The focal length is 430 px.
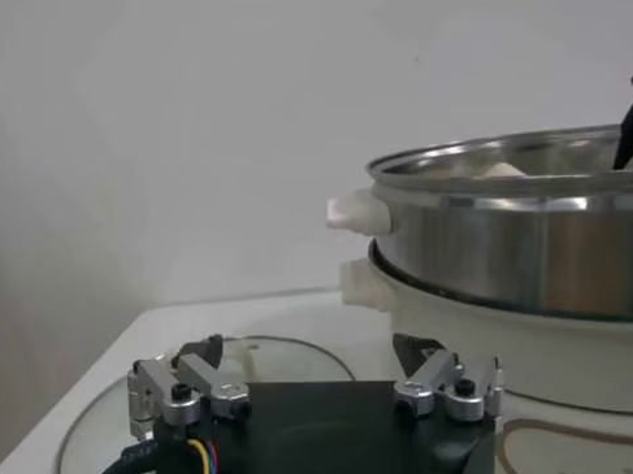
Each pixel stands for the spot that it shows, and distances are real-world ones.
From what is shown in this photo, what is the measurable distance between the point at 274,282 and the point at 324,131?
9.82 inches

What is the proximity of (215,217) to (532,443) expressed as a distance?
0.53 meters

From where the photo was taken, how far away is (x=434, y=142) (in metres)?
0.63

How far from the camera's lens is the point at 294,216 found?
0.67 m

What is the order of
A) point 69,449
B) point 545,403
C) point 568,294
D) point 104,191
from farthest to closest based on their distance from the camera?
1. point 104,191
2. point 69,449
3. point 545,403
4. point 568,294

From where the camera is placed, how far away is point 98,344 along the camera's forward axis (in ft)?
2.41

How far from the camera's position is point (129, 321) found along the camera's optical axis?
28.38 inches

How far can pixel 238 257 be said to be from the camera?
0.68 metres

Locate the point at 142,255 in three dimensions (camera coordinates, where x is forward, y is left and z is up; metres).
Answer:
(0.687, 0.289, -0.030)

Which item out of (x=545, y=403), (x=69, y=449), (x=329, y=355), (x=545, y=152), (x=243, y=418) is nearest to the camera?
(x=243, y=418)

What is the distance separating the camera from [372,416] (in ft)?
0.50

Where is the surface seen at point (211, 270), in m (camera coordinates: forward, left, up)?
(0.691, 0.174, -0.056)

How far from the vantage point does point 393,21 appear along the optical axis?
58.9 centimetres

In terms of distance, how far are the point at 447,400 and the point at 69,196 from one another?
2.264 feet

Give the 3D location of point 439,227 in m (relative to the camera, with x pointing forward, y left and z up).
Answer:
(0.256, -0.072, 0.005)

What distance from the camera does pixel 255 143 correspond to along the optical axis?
63.7cm

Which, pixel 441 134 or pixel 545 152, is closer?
pixel 545 152

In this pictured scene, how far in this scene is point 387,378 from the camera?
0.45 m

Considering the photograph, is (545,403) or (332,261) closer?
(545,403)

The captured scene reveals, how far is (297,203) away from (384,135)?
16.2 cm

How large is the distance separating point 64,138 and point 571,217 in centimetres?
68.7

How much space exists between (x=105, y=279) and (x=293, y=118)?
16.26 inches

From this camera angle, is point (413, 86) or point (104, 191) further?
point (104, 191)
